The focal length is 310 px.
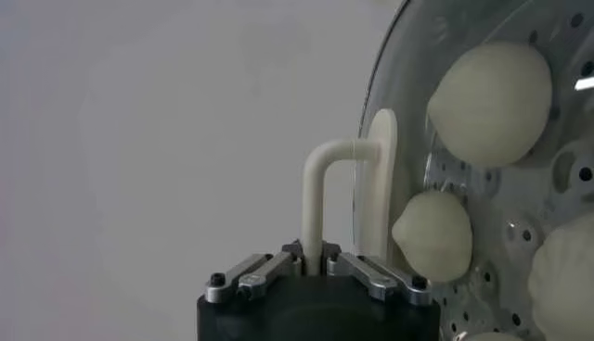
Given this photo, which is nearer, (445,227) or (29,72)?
(445,227)

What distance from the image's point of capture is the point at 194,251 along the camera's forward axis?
53.4cm

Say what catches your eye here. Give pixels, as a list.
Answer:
- lid handle [314, 199]
- round glass lid [408, 120]

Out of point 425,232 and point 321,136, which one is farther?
point 321,136

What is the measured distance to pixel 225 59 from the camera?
0.498m

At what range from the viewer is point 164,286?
0.537m

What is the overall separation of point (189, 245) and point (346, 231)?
27.4 centimetres

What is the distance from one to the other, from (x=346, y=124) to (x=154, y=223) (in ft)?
1.213

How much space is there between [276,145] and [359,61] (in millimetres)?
196

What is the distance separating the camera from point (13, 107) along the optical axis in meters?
0.502

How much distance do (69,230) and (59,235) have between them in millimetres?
19

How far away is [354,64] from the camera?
0.504 meters

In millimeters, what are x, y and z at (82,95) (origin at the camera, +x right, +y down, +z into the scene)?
(-359, -133, 506)

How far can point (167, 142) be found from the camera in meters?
0.515

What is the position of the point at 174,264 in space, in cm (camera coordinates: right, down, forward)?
(-21.6, 15.6, 53.5)

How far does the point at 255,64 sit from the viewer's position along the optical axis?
0.497 m

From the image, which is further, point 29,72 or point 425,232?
point 29,72

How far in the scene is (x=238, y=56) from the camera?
19.56 inches
